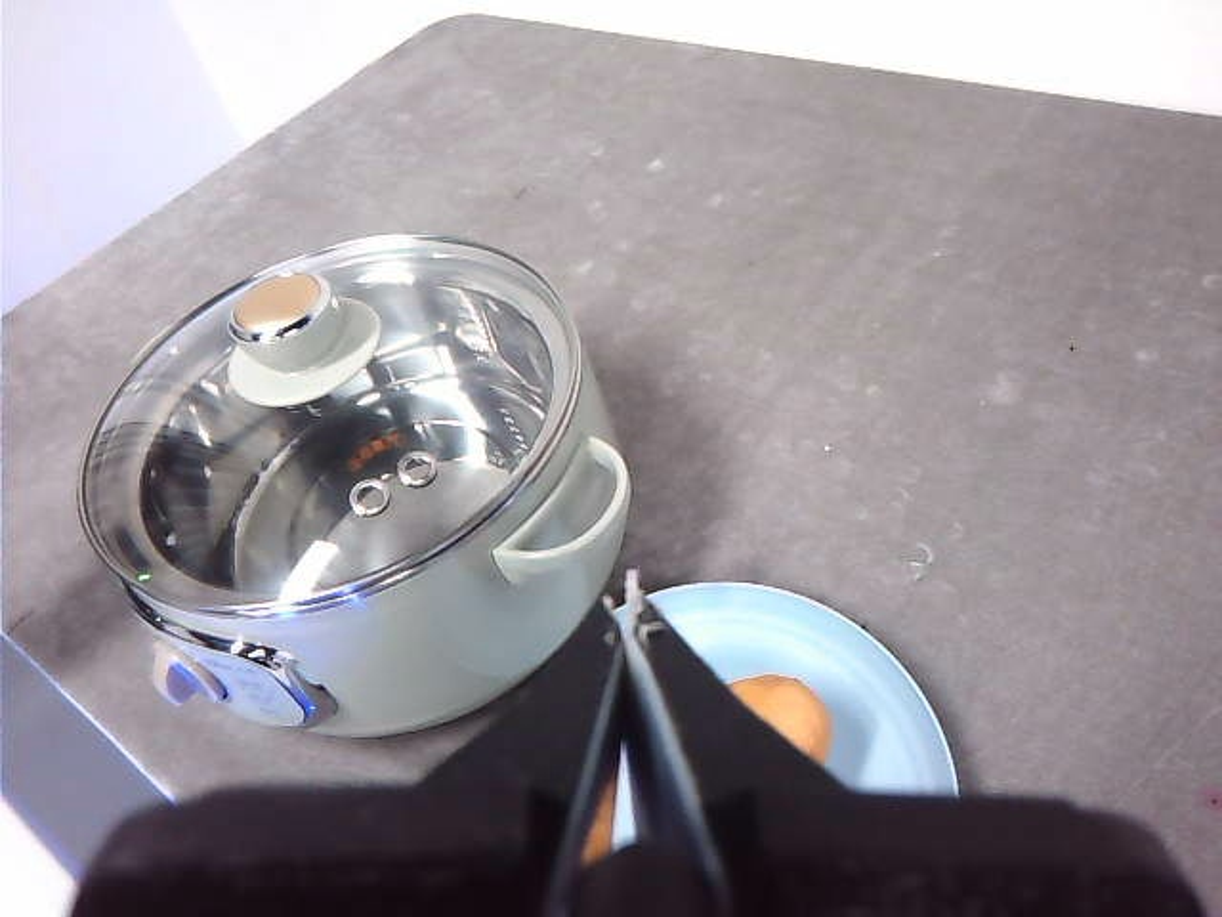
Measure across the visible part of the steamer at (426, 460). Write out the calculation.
Physical size ≈ 22.1 cm
Edge pixels: (134, 605), (594, 378)
Size in pixels = √((594 - 134)² + (605 - 378)²) = 513 px
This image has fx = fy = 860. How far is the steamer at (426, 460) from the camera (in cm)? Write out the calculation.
Depth = focal length × physical size / size in pixels = 860 × 22.1 / 513 = 37.0 cm
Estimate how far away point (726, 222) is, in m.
0.674
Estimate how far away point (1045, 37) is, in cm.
69.2
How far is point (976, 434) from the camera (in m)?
0.501
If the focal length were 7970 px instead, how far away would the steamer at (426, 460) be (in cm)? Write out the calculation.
Depth = focal length × physical size / size in pixels = 7970 × 22.1 / 513 = 343.3 cm
